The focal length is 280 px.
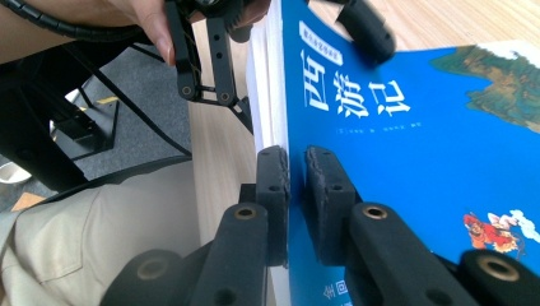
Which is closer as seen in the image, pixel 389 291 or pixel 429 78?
pixel 389 291

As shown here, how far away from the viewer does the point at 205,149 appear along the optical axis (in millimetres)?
264

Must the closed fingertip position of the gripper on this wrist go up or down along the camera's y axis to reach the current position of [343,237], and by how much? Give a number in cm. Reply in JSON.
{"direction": "down", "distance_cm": 1.8}

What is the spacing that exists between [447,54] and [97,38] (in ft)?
1.046

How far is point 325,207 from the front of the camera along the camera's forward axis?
3.12 inches

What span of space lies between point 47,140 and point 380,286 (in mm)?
522

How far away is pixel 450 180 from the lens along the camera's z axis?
200 mm

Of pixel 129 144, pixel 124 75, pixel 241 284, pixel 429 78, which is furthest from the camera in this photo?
pixel 124 75

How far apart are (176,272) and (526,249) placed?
0.702 feet

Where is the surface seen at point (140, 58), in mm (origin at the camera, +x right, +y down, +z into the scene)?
(-706, -518, 1510)

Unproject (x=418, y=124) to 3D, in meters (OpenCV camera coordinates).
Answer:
(0.121, -0.023, 0.224)

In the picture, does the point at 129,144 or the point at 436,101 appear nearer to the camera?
the point at 436,101

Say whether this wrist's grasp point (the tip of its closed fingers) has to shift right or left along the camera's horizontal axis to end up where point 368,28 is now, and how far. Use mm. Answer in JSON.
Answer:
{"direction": "right", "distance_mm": 50}

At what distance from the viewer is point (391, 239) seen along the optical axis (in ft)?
0.203

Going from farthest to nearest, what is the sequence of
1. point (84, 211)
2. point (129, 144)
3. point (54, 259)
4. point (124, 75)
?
point (124, 75) → point (129, 144) → point (84, 211) → point (54, 259)

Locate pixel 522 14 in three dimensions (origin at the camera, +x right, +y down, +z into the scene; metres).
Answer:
(0.258, -0.141, 0.282)

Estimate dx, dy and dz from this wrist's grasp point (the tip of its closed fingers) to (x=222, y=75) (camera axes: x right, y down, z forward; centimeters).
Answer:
(-3.5, -4.9, 4.2)

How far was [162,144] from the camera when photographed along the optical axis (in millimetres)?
1139

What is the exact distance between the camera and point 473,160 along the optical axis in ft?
0.675

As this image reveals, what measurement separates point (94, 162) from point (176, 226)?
1.072 m

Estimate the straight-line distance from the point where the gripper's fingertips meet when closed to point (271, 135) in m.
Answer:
0.018

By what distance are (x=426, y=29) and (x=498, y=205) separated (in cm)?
20.2

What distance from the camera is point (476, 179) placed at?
198mm

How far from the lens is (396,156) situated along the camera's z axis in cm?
21.0

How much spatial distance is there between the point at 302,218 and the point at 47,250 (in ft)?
0.982

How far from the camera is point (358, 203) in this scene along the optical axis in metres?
0.076

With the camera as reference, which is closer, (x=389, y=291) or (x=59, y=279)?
(x=389, y=291)
